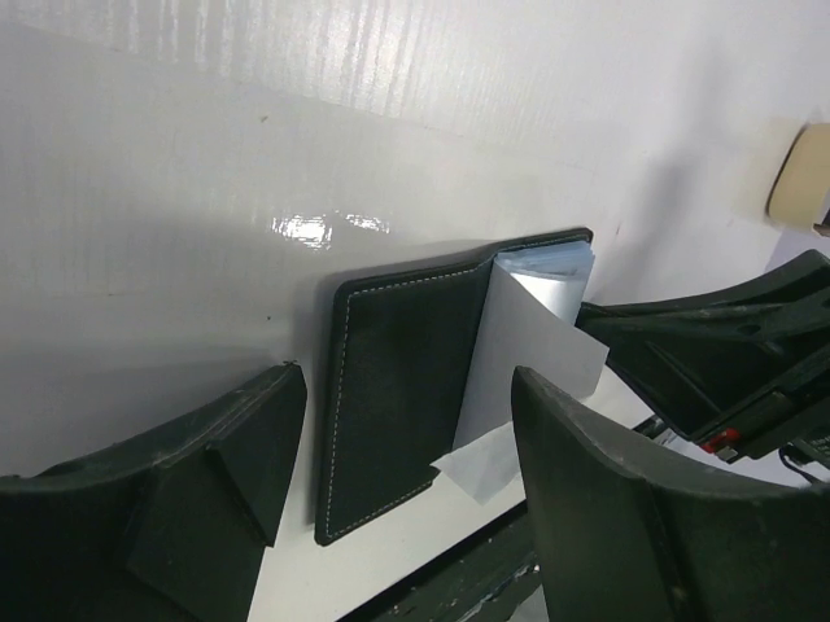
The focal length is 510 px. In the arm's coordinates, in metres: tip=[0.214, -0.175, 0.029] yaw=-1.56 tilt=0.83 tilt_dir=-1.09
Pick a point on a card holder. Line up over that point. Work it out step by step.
Card holder: pixel (405, 327)
Spot straight below the gripper: (368, 346)
Gap right in the image ≈ 0.016 m
Gap up in the image ≈ 0.001 m
Image right, in the arm's axes = (cos(yaw), sin(yaw)) = (cos(-1.56), sin(-1.56)) = (0.011, -1.000)
Image up, in the arm's axes = (-sin(yaw), cos(yaw)) = (1.000, 0.011)
Move = gap right × image right + gap up × image up = 0.016 × (0.011, -1.000) + 0.001 × (1.000, 0.011) = (0.001, -0.016) m
Target = tip + move = (0.214, -0.175) + (0.001, -0.016) = (0.215, -0.191) m
Distance to move = √(0.001² + (-0.016)²) = 0.016 m
Lined up before moving (within 0.02 m)? 0.016 < 0.02, so yes
